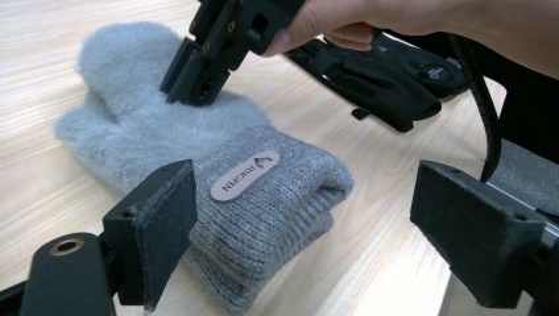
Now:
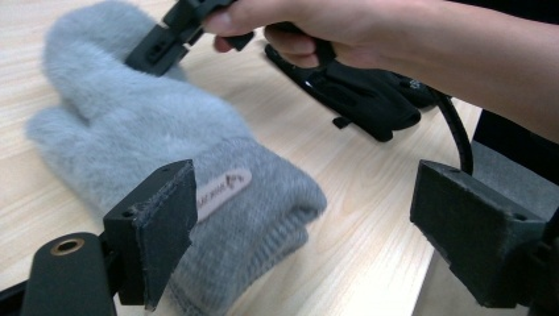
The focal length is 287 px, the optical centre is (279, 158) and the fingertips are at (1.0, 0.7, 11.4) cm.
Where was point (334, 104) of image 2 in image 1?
[352, 96]
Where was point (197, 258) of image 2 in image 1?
[233, 233]
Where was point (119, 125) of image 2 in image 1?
[149, 118]
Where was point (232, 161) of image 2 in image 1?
[258, 146]
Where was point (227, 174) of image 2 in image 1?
[255, 156]
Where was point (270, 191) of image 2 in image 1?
[300, 168]
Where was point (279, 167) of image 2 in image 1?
[306, 148]
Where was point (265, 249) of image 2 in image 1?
[296, 229]
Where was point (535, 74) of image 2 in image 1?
out of view
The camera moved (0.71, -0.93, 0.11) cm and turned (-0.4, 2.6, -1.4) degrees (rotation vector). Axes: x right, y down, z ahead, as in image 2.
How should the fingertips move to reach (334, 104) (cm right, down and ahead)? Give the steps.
Same point in image 1: (352, 96)
Lens distortion: small
Corrected for the turn = (352, 96) rotated by (0.4, -2.6, 1.4) degrees = (340, 96)
Parallax in y = 96 - 104 = -8 px, too small to triangulate
Estimated depth: about 31.0 cm
Right of the camera = (x - centre x) * depth / focal length = (334 - 279) * 31.0 / 287 = 5.9 cm
Down from the camera = (y - centre y) * depth / focal length = (104 - 158) * 31.0 / 287 = -5.8 cm
From the fingertips = (right, down, depth) - fingertips = (5.9, -5.8, 31.0) - (1.0, 0.7, 11.4) = (4.9, -6.5, 19.6) cm
Would closing now pinch that exact spot? no
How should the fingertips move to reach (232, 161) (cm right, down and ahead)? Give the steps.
Same point in image 1: (258, 146)
Lens distortion: small
Corrected for the turn = (258, 146) rotated by (0.4, -2.6, 1.4) degrees = (245, 143)
Parallax in y = 143 - 161 = -18 px
Pixels from centre = 143 - 158 = -15 px
Depth = (focal length * move down - pixels from centre * move ahead) / parallax = (287 * (-0.93) - (-15) * 0.11) / (-18) = (-266.91 - (-1.65)) / (-18) = -265.26 / (-18) = 14.7 cm
Right of the camera = (x - centre x) * depth / focal length = (232 - 279) * 14.7 / 287 = -2.4 cm
Down from the camera = (y - centre y) * depth / focal length = (161 - 158) * 14.7 / 287 = 0.2 cm
From the fingertips = (right, down, depth) - fingertips = (-2.4, 0.2, 14.7) - (1.0, 0.7, 11.4) = (-3.4, -0.5, 3.3) cm
Would closing now pinch that exact spot? no
